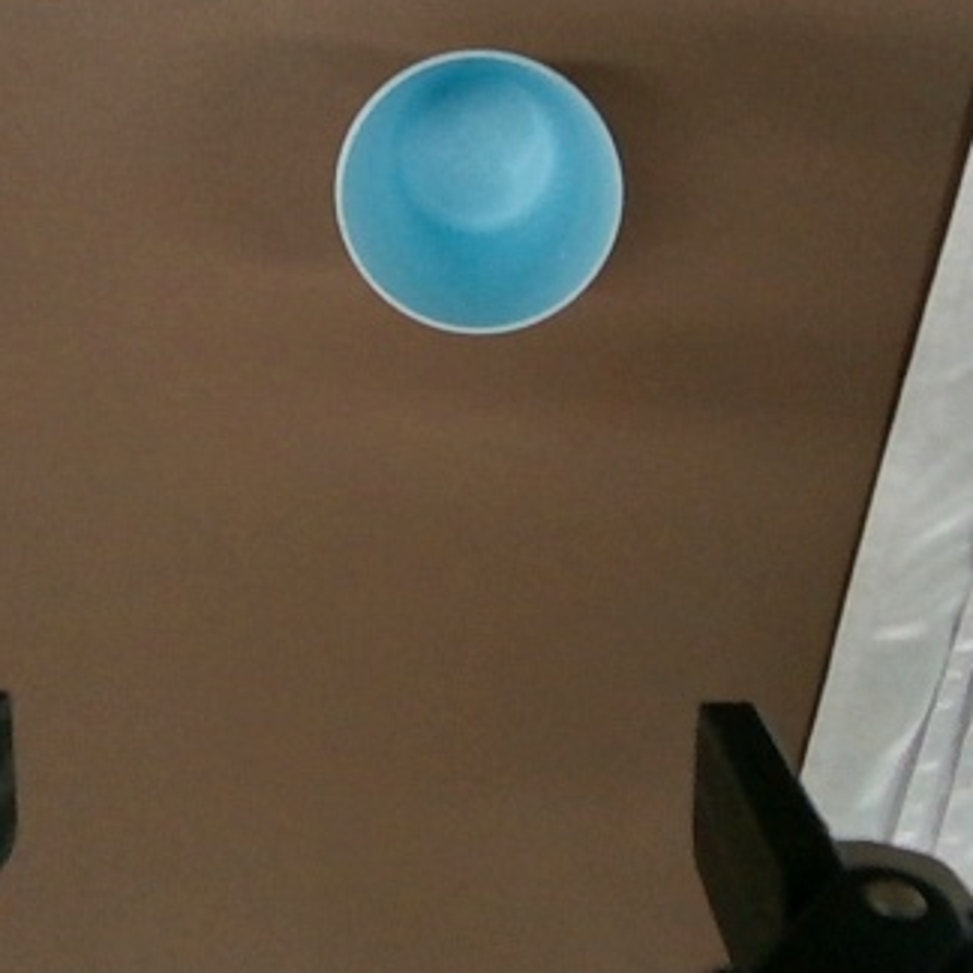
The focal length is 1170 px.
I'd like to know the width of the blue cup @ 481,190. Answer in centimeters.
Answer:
About 7.9 centimeters
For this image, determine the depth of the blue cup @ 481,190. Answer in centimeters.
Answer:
About 39.1 centimeters
